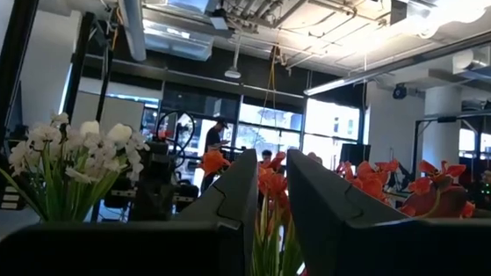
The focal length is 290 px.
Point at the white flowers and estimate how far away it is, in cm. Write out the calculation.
Pixel: (77, 149)
Endpoints: (44, 124), (106, 193)
Apparent span = sqrt((106 - 44)**2 + (193 - 124)**2) = 93 px
True span ~ 14.1 cm
Depth = focal length * true span / apparent span = 290 * 14.1 / 93 = 44.0 cm
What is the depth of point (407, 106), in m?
4.433
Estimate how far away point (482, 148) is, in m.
3.944
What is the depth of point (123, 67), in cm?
419.5
